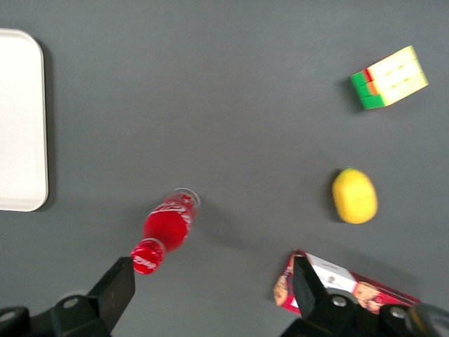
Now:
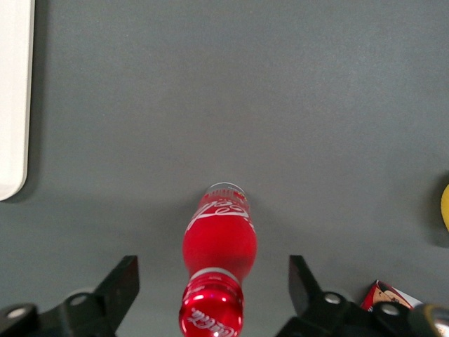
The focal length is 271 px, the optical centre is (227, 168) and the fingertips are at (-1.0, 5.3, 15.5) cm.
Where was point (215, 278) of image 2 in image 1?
[150, 243]
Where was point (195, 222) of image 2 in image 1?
[150, 215]
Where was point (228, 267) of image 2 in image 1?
[160, 238]
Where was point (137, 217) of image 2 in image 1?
[124, 214]
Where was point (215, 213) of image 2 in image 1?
[159, 210]
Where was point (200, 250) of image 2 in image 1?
[147, 230]
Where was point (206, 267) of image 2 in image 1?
[148, 238]
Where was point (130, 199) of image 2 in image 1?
[119, 202]
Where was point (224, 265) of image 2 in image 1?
[158, 237]
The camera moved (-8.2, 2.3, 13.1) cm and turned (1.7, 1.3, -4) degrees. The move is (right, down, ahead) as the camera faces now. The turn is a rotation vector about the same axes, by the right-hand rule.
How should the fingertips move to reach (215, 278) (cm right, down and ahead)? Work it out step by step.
In image 1: (150, 243)
Lens distortion: small
With the camera's turn undone = (150, 243) rotated by (-1.7, -1.3, 4) degrees = (137, 246)
Shift in x = 137 - 215 = -78 px
Pixels from centre = 137 - 227 = -90 px
Depth = (focal length * move right - pixels from centre * move ahead) / shift = (271 * (-8.2) - (-90) * 13.1) / (-78) = (-2222.2 - (-1179)) / (-78) = -1043.2 / (-78) = 13.4 cm
Right of the camera = (x - centre x) * depth / focal length = (215 - 227) * 13.4 / 271 = -0.6 cm
Down from the camera = (y - centre y) * depth / focal length = (278 - 168) * 13.4 / 271 = 5.4 cm
Offset = (right, down, depth) - fingertips = (-0.6, 5.4, 13.4) - (-1.0, 5.3, 15.5) = (0.4, 0.1, -2.1) cm
Between the fingers? yes
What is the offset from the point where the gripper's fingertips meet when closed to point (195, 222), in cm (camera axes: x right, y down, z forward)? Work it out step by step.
In image 1: (150, 215)
Lens distortion: small
With the camera's turn undone = (150, 215) rotated by (-1.7, -1.3, 4) degrees = (139, 218)
Shift in x = 139 - 195 = -56 px
Pixels from centre = 139 - 227 = -88 px
Depth = (focal length * move right - pixels from centre * move ahead) / shift = (271 * (-8.2) - (-88) * 13.1) / (-56) = (-2222.2 - (-1152.8)) / (-56) = -1069.4 / (-56) = 19.1 cm
Right of the camera = (x - centre x) * depth / focal length = (195 - 227) * 19.1 / 271 = -2.3 cm
Down from the camera = (y - centre y) * depth / focal length = (222 - 168) * 19.1 / 271 = 3.8 cm
Offset = (right, down, depth) - fingertips = (-2.3, 3.8, 19.1) - (-1.0, 5.3, 15.5) = (-1.3, -1.5, 3.6) cm
Between the fingers? no
